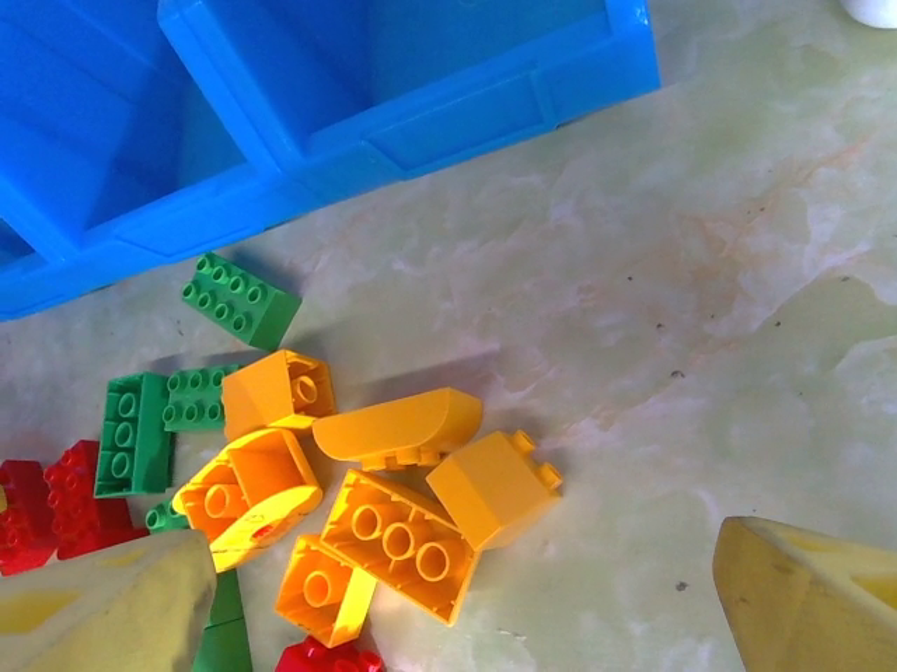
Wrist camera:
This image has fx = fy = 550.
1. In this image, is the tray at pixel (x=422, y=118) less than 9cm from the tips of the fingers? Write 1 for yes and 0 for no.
0
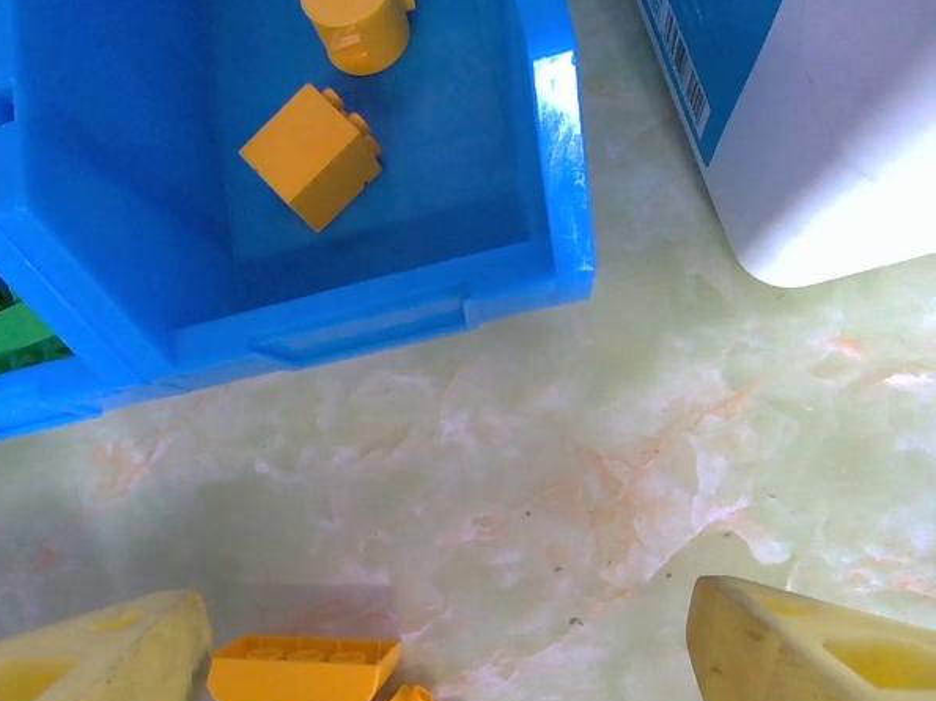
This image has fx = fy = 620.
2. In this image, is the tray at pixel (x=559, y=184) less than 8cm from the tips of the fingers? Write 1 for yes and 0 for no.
0
